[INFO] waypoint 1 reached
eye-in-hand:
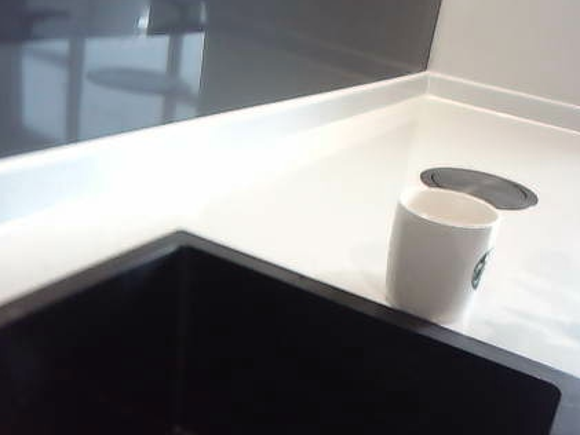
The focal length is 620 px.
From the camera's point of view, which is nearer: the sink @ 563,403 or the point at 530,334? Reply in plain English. Checking the sink @ 563,403 against the point at 530,334, the one with less depth is the sink @ 563,403.
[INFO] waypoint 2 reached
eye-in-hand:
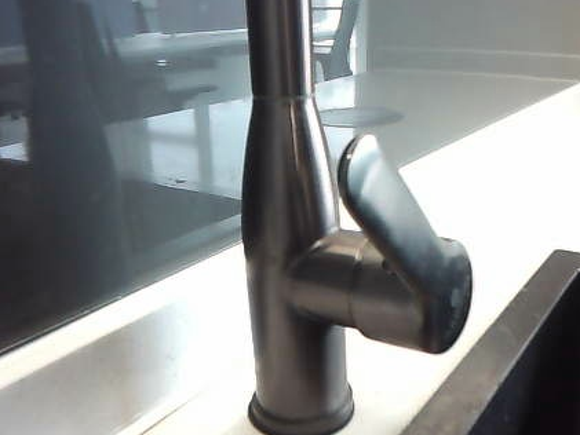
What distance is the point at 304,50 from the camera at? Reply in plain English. From the lens, the point at 304,50 is about 239 mm away.
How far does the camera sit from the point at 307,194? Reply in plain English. The distance between the lens and the point at 307,194 is 244 mm.
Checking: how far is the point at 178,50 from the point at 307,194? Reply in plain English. A string stretched from the point at 178,50 to the point at 307,194 would measure 105 mm.
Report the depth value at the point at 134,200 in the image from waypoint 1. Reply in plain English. The distance between the lens and the point at 134,200 in the image from waypoint 1 is 677 mm.
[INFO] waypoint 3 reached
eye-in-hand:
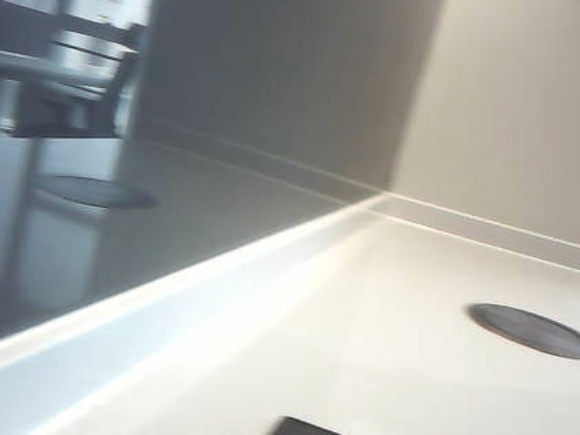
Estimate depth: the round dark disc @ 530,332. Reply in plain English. The distance between the camera and the round dark disc @ 530,332 comes out to 727 mm.
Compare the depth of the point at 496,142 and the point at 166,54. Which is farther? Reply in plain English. Of the point at 496,142 and the point at 166,54, the camera is farther from the point at 496,142.
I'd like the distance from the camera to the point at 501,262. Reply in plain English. The camera is separated from the point at 501,262 by 1146 mm.
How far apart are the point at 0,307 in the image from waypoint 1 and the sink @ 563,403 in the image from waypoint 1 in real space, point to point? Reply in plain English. Taking depth into account, the point at 0,307 in the image from waypoint 1 and the sink @ 563,403 in the image from waypoint 1 are 399 mm apart.
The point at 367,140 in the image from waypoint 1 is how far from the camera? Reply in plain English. The camera sees the point at 367,140 in the image from waypoint 1 at a depth of 1037 mm.
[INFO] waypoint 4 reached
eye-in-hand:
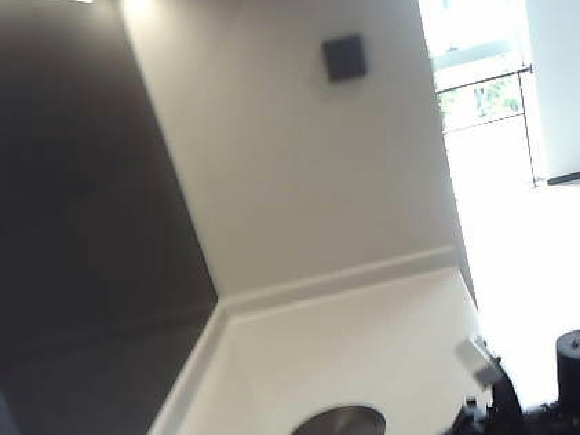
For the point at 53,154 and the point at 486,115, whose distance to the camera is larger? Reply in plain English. In terms of distance to the camera, between the point at 53,154 and the point at 486,115 the larger belongs to the point at 486,115.
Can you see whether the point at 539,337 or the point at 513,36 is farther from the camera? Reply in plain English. Between the point at 539,337 and the point at 513,36, the one lying at greater depth is the point at 513,36.
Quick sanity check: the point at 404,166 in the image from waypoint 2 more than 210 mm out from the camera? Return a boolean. True
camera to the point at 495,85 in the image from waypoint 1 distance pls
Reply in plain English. The camera is separated from the point at 495,85 in the image from waypoint 1 by 1359 mm.
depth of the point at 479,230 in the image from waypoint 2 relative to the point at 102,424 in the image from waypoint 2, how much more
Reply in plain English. The point at 479,230 in the image from waypoint 2 is more remote from the camera than the point at 102,424 in the image from waypoint 2 by 236 mm.
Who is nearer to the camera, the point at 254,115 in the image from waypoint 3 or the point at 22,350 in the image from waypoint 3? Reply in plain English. The point at 254,115 in the image from waypoint 3 and the point at 22,350 in the image from waypoint 3 differ in depth, and the closer of them is the point at 22,350 in the image from waypoint 3.
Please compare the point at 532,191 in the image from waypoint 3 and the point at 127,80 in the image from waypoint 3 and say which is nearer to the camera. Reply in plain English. Out of the point at 532,191 in the image from waypoint 3 and the point at 127,80 in the image from waypoint 3, closest to the camera is the point at 127,80 in the image from waypoint 3.
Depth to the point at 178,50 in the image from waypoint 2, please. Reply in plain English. The point at 178,50 in the image from waypoint 2 lies at roughly 300 mm from the camera.
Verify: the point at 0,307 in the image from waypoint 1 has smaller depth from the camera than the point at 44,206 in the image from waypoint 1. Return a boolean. True
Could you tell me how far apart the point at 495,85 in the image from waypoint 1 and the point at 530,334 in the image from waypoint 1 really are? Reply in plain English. The 3D distance between the point at 495,85 in the image from waypoint 1 and the point at 530,334 in the image from waypoint 1 comes to 963 mm.
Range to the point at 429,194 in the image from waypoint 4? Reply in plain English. Relative to the camera, the point at 429,194 in the image from waypoint 4 sits at a depth of 1418 mm.
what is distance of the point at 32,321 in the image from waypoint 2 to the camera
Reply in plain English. The scene depth at the point at 32,321 in the image from waypoint 2 is 259 mm.
